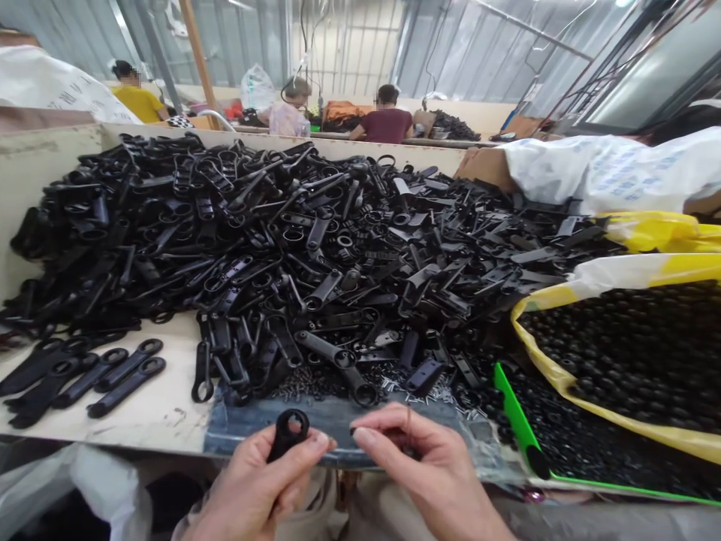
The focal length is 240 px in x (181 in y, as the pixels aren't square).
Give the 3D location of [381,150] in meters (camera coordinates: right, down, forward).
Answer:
(0.034, -0.318, 0.486)

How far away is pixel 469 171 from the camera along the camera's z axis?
1.824ft

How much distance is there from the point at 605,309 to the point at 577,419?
21.9 cm

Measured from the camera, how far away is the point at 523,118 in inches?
97.65

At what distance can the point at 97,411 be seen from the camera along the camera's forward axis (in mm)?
229

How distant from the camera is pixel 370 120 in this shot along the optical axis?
73.60 inches

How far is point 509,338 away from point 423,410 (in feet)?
0.62

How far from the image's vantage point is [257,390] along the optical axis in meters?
0.29

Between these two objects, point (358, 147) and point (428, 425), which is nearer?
point (428, 425)

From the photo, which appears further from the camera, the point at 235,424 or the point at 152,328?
the point at 152,328

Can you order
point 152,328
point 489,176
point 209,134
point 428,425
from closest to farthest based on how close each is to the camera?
point 428,425 → point 152,328 → point 209,134 → point 489,176

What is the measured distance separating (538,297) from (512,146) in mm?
424

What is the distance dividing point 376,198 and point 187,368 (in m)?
0.47

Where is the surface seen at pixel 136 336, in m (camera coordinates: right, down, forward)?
(-0.360, 0.140, 0.322)

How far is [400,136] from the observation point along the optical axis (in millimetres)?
1976

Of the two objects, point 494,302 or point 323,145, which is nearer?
point 494,302

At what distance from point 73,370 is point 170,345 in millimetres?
110

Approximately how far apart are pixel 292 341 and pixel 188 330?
0.653 feet

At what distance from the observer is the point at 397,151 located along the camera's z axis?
0.50m

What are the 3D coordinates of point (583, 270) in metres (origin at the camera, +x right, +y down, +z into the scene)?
(0.294, -0.001, 0.384)

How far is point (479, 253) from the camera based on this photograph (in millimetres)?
450

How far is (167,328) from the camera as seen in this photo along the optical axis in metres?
0.34

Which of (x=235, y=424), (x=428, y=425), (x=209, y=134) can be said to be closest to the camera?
(x=428, y=425)
